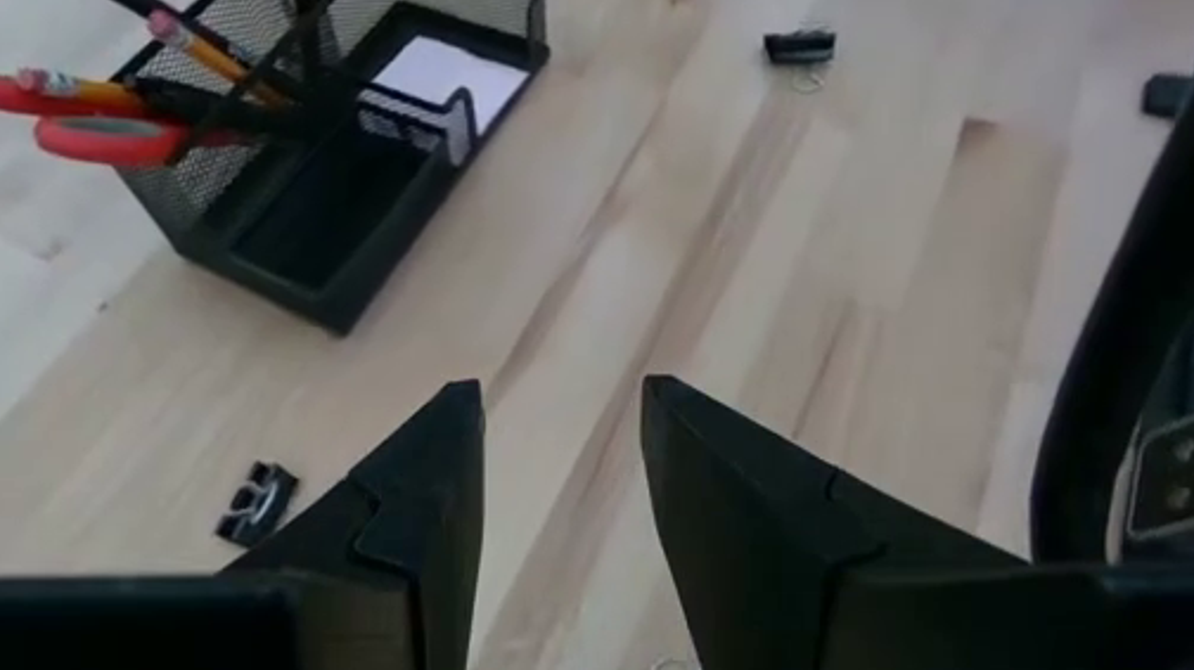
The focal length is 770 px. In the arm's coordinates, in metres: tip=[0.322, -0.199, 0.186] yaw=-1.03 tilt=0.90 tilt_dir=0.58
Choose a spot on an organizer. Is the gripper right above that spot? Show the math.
Organizer: at (297, 216)
Where the gripper would land: (544, 608)
Gap right in the image ~ -0.113 m
Gap up in the image ~ 0.179 m
Image right, in the arm's axes = (cos(yaw), sin(yaw)) = (cos(-1.03), sin(-1.03)) = (0.515, -0.857)
Image up, in the arm's axes = (-sin(yaw), cos(yaw)) = (0.857, 0.515)
Move = gap right * image right + gap up * image up = -0.113 * (0.515, -0.857) + 0.179 * (0.857, 0.515) = (0.095, 0.189) m
Goal = tip + move = (0.322, -0.199) + (0.095, 0.189) = (0.417, -0.010) m
Distance to move = sqrt(0.095**2 + 0.189**2) = 0.212 m
Lined up (within 0.02 m)? 0.212 >= 0.02, so no
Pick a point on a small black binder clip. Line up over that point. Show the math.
Small black binder clip: at (259, 500)
Where the gripper would land: (544, 608)
Gap right in the image ~ -0.110 m
Gap up in the image ~ 0.039 m
Image right, in the arm's axes = (cos(yaw), sin(yaw)) = (cos(-1.03), sin(-1.03)) = (0.515, -0.857)
Image up, in the arm's axes = (-sin(yaw), cos(yaw)) = (0.857, 0.515)
Move = gap right * image right + gap up * image up = -0.110 * (0.515, -0.857) + 0.039 * (0.857, 0.515) = (-0.023, 0.114) m
Goal = tip + move = (0.322, -0.199) + (-0.023, 0.114) = (0.299, -0.085) m
Distance to move = sqrt((-0.023)**2 + 0.114**2) = 0.116 m
Lined up to begin with (within 0.02 m)? 0.116 >= 0.02, so no
